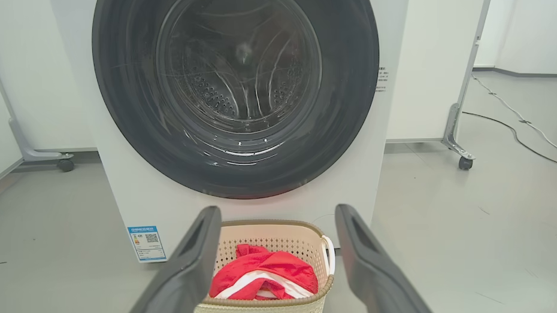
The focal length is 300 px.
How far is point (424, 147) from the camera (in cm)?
129.6
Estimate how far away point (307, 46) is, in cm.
48.6
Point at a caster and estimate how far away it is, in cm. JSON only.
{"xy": [465, 163], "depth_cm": 109.6}
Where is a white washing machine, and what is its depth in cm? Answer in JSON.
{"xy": [233, 46], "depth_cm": 50.3}
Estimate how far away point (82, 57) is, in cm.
48.4
